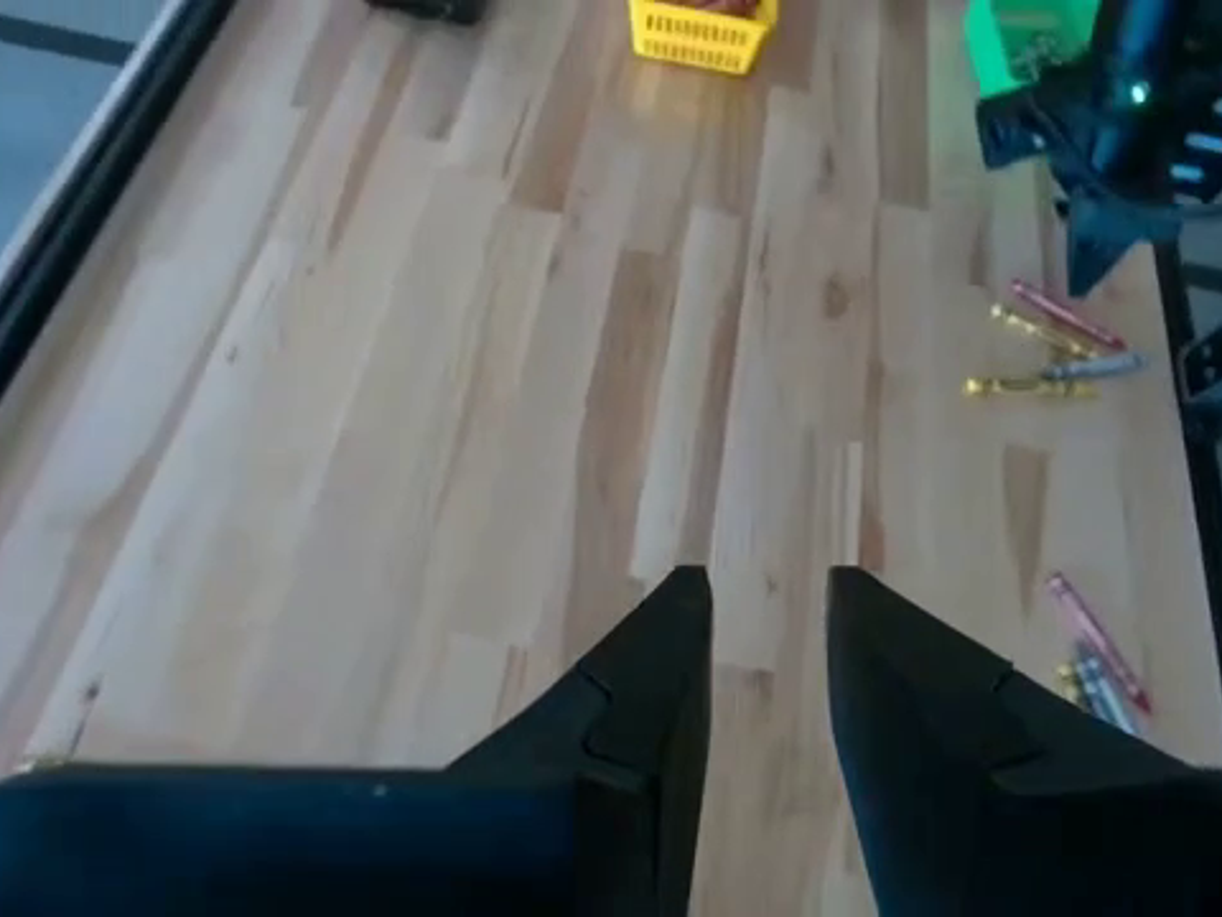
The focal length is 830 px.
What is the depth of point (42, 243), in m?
0.485
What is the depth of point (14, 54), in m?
1.631
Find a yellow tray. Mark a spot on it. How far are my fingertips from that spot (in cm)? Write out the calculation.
Where the fingertips would meet: at (776, 609), depth ≈ 11.0 cm
Yellow tray: at (703, 39), depth ≈ 61.8 cm
Ahead = object depth − fingertip depth = 61.8 − 11.0 = 50.8 cm
Right of the fingertips ≈ -0.7 cm
Down from the fingertips ≈ -34.0 cm
Distance = √(ahead² + right² + down²) = √(50.8² + (-0.7)² + (-34.0)²) = 61.1 cm
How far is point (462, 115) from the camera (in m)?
0.593
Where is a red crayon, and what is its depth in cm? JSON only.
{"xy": [1060, 587], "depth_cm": 49.9}
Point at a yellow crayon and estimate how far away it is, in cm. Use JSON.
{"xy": [1004, 314], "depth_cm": 58.6}
